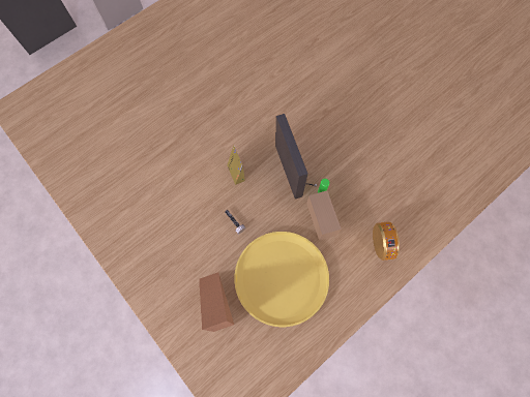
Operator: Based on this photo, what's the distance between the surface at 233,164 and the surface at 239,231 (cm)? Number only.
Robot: 16.3
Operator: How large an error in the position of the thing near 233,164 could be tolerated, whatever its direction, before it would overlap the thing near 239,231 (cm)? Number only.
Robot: 7.1
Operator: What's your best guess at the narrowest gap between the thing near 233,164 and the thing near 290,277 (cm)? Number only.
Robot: 15.0
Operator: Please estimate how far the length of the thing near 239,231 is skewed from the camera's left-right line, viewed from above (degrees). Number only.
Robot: 52
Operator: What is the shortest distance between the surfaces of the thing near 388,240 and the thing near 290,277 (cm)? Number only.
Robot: 11.9
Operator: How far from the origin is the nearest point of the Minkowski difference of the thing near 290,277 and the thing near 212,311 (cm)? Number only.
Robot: 2.6
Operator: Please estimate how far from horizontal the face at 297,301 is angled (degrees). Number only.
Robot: 0
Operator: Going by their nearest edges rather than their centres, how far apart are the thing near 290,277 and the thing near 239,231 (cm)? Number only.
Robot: 3.7
